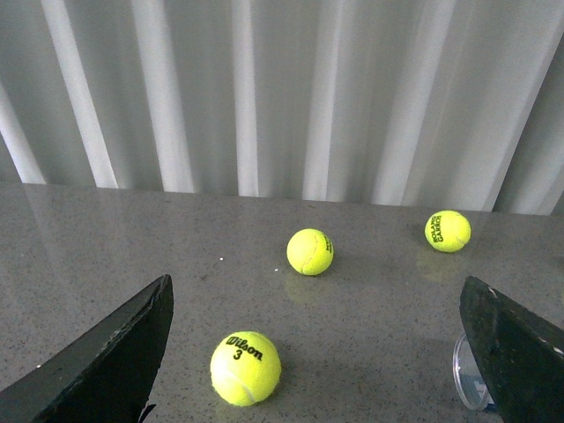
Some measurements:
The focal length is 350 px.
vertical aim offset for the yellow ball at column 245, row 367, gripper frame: down by 21.4 centimeters
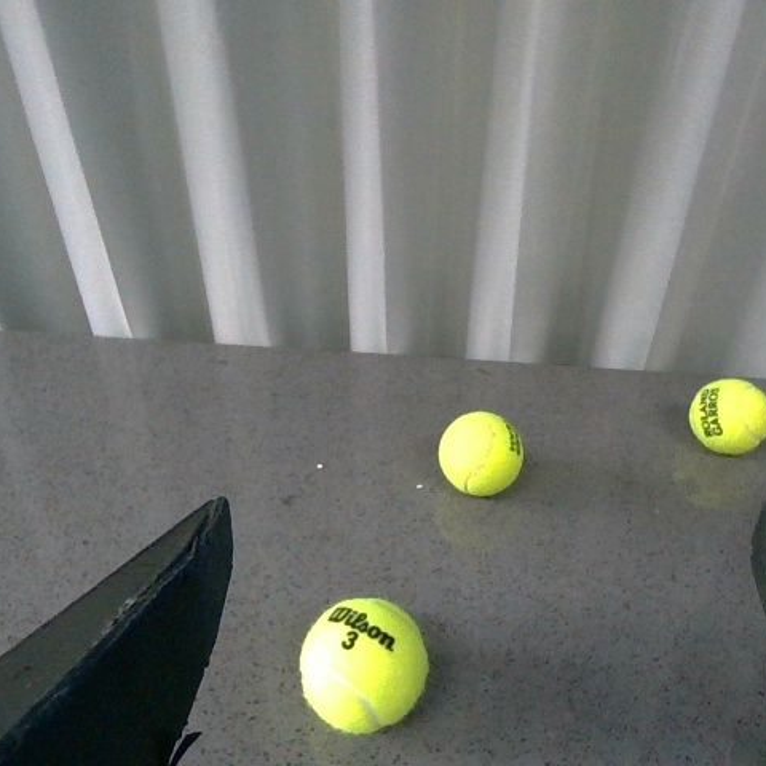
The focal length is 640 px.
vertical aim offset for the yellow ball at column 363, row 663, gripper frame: down by 21.2 centimeters
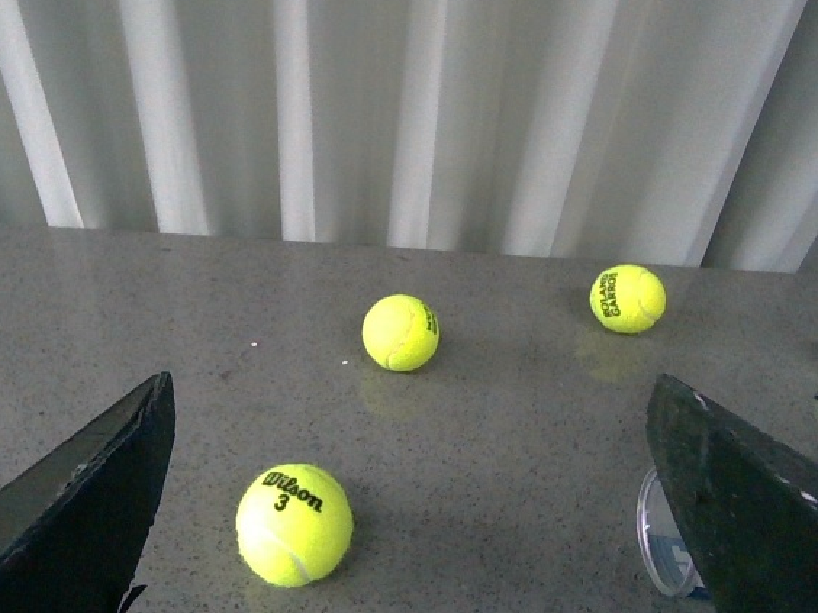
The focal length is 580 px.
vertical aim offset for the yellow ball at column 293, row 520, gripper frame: down by 21.2 centimeters
